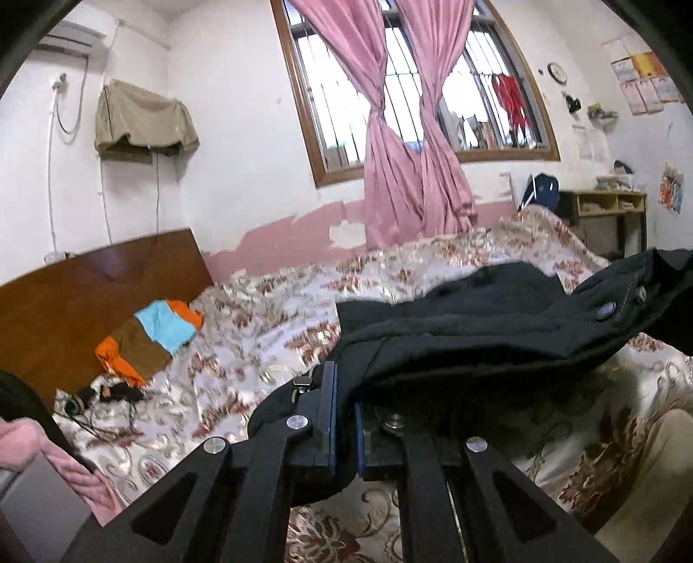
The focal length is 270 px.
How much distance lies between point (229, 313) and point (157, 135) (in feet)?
3.958

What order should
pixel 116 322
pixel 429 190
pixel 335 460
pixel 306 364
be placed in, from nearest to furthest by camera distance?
pixel 335 460 → pixel 306 364 → pixel 116 322 → pixel 429 190

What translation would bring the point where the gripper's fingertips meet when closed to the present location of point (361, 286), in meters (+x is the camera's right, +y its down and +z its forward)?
(0.065, -0.081, 0.728)

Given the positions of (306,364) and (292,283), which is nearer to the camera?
(306,364)

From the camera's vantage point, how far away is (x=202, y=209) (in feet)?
5.186

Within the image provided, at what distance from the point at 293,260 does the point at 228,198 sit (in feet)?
1.999

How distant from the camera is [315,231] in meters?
1.582

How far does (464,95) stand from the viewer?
1238 millimetres

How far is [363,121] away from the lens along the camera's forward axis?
54.20 inches

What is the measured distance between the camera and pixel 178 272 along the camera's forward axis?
52.13 inches

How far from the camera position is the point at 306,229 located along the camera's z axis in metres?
1.583

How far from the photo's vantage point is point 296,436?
0.069m

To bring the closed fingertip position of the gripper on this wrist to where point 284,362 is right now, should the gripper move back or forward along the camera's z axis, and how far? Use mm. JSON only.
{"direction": "forward", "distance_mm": 333}

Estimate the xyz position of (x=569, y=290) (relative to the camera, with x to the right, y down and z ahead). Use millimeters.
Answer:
(668, -29, 570)

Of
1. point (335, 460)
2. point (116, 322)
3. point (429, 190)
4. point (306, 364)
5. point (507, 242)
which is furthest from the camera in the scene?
point (429, 190)

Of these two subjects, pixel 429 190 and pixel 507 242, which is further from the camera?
pixel 429 190

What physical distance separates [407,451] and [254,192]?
5.690ft

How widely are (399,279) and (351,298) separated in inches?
11.87

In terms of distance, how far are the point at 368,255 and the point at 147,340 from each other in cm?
106.1

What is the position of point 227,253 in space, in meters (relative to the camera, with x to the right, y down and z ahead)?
(-0.774, -0.317, 1.673)

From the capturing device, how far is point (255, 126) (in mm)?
1384

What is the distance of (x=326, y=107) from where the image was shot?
135.6 cm

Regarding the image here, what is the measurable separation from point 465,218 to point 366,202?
1.958ft

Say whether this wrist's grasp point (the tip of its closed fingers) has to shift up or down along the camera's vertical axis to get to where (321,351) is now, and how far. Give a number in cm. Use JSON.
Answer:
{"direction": "down", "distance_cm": 5.9}

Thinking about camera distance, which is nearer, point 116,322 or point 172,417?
point 172,417

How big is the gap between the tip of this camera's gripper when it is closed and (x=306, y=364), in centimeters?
34.7

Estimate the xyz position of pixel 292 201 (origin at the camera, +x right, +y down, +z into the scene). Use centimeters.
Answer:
(-30.2, -60.6, 153.5)
